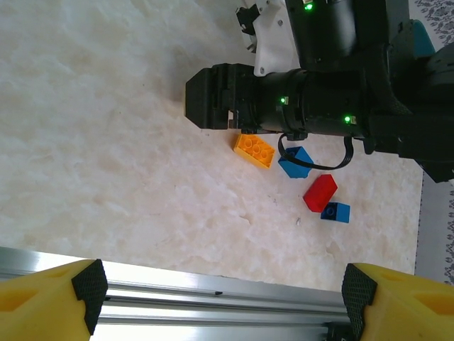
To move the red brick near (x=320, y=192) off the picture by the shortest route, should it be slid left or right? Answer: right
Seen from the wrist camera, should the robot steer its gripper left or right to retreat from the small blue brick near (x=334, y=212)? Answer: left
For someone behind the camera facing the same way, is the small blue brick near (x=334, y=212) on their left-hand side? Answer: no
